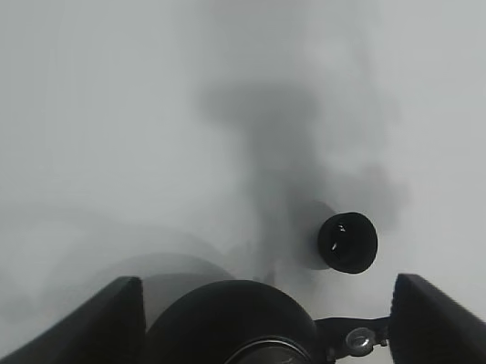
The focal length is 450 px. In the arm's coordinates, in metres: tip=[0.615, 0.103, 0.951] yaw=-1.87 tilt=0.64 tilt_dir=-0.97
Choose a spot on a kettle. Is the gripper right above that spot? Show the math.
Kettle: at (248, 355)
Where the gripper would land: (124, 267)
Error right in the image: about 0.056 m
Error up in the image: about -0.046 m
Image right, in the arm's axes = (cos(yaw), sin(yaw)) = (cos(-1.87), sin(-1.87)) = (-0.295, -0.956)
Image up, in the arm's axes = (-sin(yaw), cos(yaw)) = (0.956, -0.295)
Move = error right * image right + error up * image up = 0.056 * (-0.295, -0.956) + (-0.046) * (0.956, -0.295) = (-0.060, -0.040) m
Target = tip + move = (0.615, 0.103) + (-0.060, -0.040) = (0.555, 0.063) m
Distance to move = sqrt((-0.060)^2 + (-0.040)^2) = 0.072 m
Lined up (within 0.02 m)? 0.072 >= 0.02, so no
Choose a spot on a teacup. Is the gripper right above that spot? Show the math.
Teacup: at (347, 243)
Where the gripper would land: (124, 267)
Error right in the image: about 0.182 m
Error up in the image: about 0.020 m
Image right, in the arm's axes = (cos(yaw), sin(yaw)) = (cos(-1.87), sin(-1.87)) = (-0.295, -0.956)
Image up, in the arm's axes = (-sin(yaw), cos(yaw)) = (0.956, -0.295)
Move = error right * image right + error up * image up = 0.182 * (-0.295, -0.956) + 0.020 * (0.956, -0.295) = (-0.035, -0.180) m
Target = tip + move = (0.615, 0.103) + (-0.035, -0.180) = (0.580, -0.077) m
Distance to move = sqrt((-0.035)^2 + (-0.180)^2) = 0.183 m
Lined up (within 0.02 m)? 0.183 >= 0.02, so no
